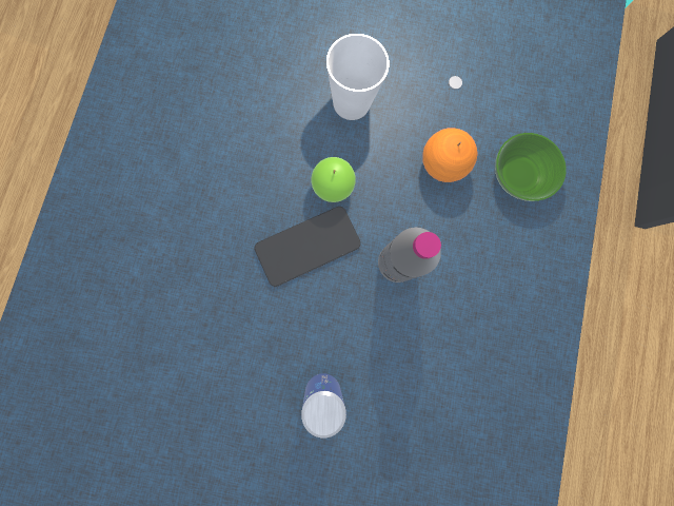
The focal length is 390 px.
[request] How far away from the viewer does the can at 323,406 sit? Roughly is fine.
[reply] 45 centimeters
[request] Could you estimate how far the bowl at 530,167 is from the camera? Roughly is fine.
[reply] 65 centimeters
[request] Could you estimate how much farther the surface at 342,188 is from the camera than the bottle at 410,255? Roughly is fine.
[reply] 11 centimeters
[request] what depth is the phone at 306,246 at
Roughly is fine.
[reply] 61 centimeters
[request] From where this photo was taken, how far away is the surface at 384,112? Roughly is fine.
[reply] 65 centimeters
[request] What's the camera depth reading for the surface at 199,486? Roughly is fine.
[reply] 56 centimeters
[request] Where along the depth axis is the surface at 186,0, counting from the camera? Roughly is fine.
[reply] 67 centimeters
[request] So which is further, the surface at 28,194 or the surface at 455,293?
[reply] the surface at 28,194
